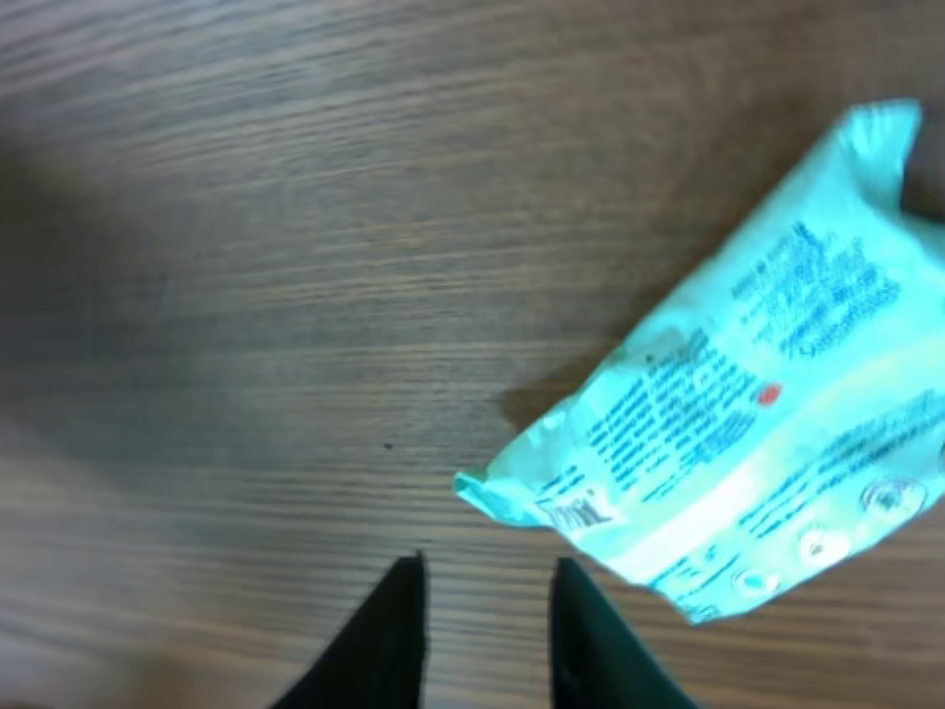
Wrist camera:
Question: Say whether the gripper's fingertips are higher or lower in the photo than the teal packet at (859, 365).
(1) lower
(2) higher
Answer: 1

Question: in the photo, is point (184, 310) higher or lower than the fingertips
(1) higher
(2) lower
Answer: 1

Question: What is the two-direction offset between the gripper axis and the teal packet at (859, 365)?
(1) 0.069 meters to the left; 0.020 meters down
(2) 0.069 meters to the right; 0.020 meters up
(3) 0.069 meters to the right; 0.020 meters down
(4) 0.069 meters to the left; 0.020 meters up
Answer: 2

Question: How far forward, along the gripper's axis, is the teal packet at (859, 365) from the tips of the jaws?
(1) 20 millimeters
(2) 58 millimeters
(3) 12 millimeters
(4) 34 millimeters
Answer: 4

